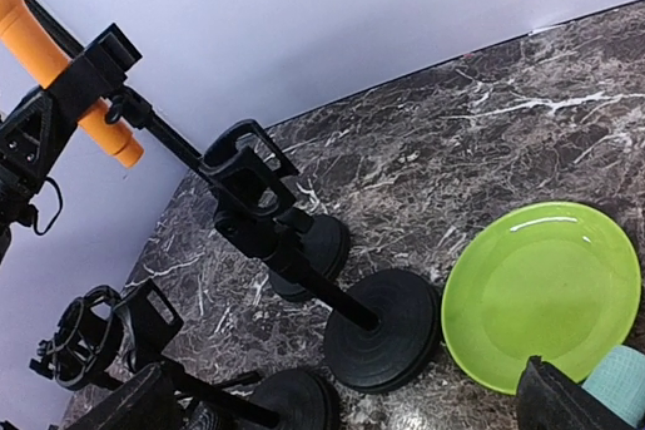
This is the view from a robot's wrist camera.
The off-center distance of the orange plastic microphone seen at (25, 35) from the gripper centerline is 0.262 m left.
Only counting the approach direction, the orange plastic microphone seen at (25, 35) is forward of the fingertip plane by 0.228 m.
